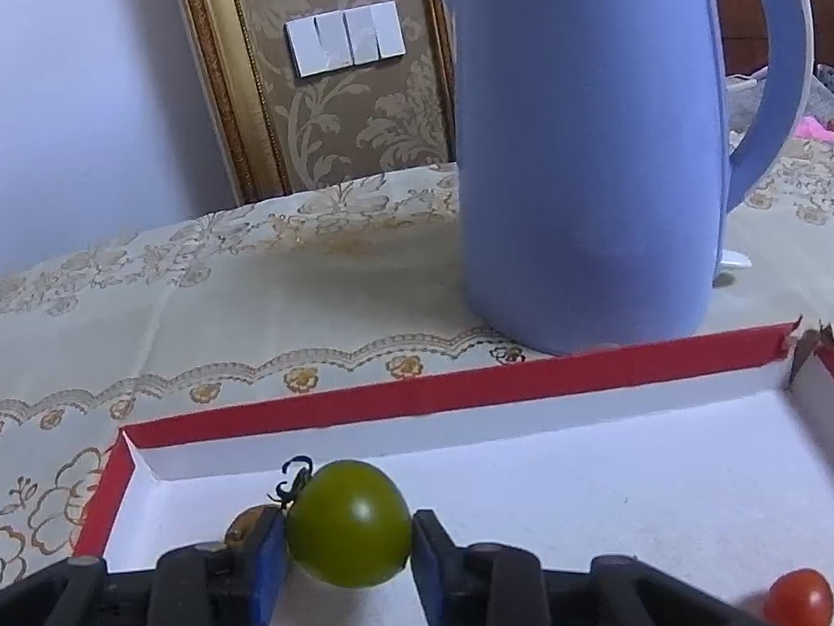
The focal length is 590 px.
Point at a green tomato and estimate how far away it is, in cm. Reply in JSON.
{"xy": [350, 535], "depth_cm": 13.3}
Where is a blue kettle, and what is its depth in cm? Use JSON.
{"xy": [598, 115], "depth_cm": 21.5}
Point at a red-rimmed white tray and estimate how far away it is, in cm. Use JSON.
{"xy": [605, 389], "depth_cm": 22.7}
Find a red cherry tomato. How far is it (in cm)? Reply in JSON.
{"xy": [799, 603], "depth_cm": 13.4}
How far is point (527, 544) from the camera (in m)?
0.20
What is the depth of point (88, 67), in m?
0.75
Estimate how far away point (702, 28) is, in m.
0.20
